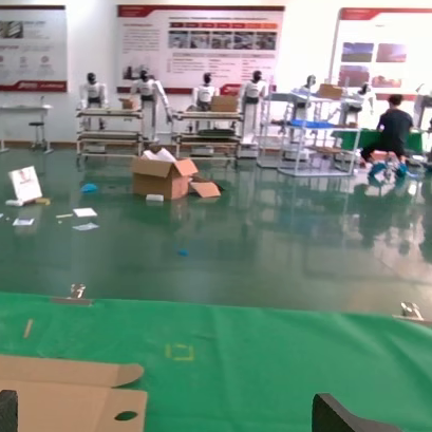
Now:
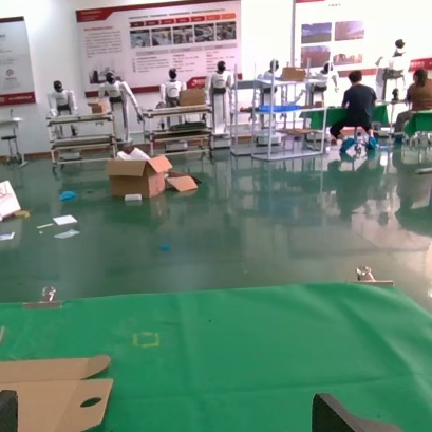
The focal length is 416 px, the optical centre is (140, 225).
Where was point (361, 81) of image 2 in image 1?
[399, 106]
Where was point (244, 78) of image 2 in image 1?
[279, 90]
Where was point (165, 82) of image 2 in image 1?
[198, 86]
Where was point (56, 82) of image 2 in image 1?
[90, 74]
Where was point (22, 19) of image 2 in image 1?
[63, 8]
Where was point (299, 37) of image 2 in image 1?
[339, 55]
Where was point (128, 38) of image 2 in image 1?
[166, 38]
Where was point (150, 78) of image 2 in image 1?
[184, 80]
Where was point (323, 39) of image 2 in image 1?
[364, 59]
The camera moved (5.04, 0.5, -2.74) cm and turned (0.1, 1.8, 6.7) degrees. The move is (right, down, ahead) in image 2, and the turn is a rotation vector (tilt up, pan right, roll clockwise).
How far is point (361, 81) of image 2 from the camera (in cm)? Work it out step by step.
In image 1: (399, 106)
Lens distortion: small
With the camera's turn undone = (399, 106) rotated by (-0.1, -1.8, -6.7) degrees = (366, 81)
Shift in x = 366 - 361 = 5 px, too small to triangulate
Estimated depth: about 598.4 cm
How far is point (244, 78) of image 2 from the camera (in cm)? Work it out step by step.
In image 1: (279, 90)
Lens distortion: small
With the camera's turn undone = (279, 90) rotated by (-0.1, -1.8, -6.7) degrees = (248, 78)
Shift in x = 248 - 244 = 4 px, too small to triangulate
Estimated depth: about 639.9 cm
